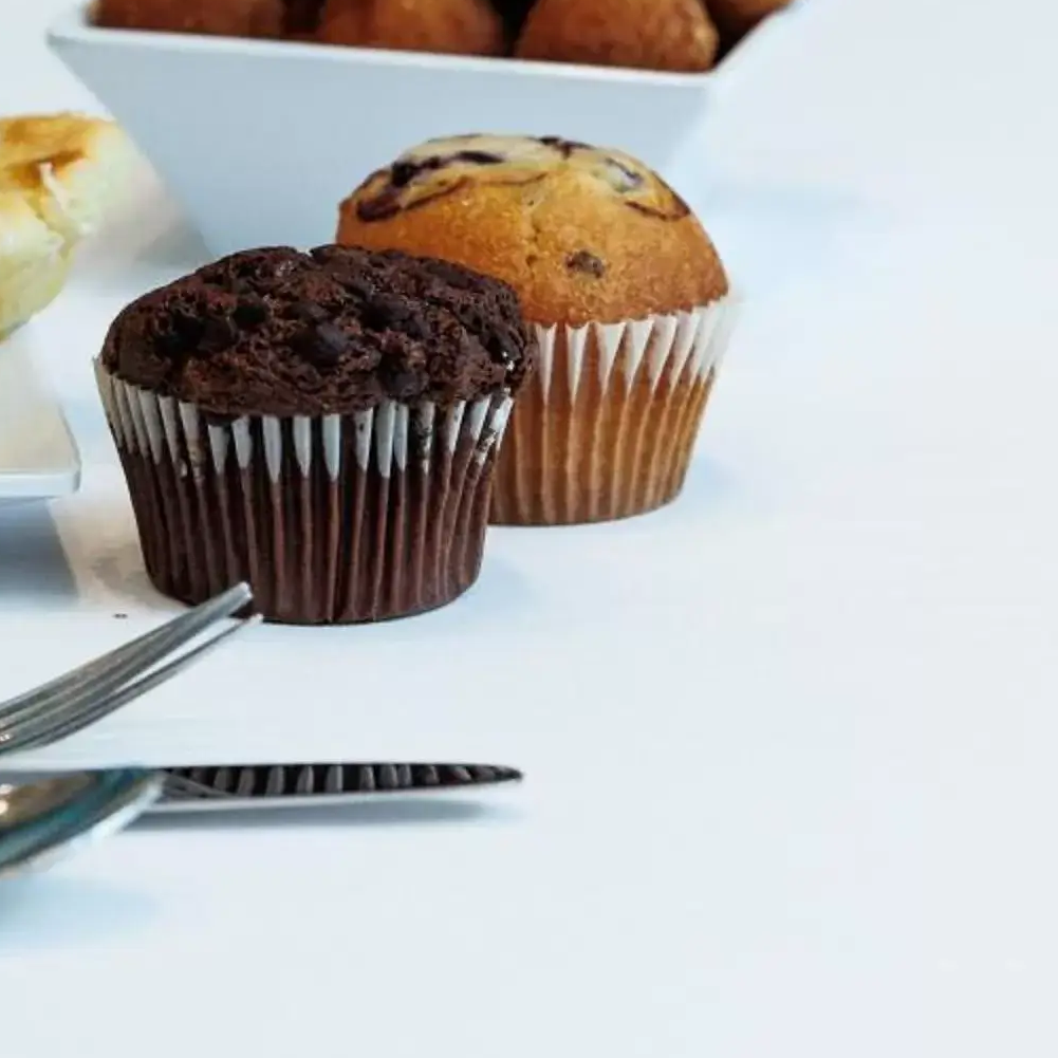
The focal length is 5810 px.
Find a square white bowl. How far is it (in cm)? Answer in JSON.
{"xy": [365, 114], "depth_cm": 98.3}
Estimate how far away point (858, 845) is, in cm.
76.6
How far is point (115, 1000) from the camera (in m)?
0.73
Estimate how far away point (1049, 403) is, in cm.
93.4
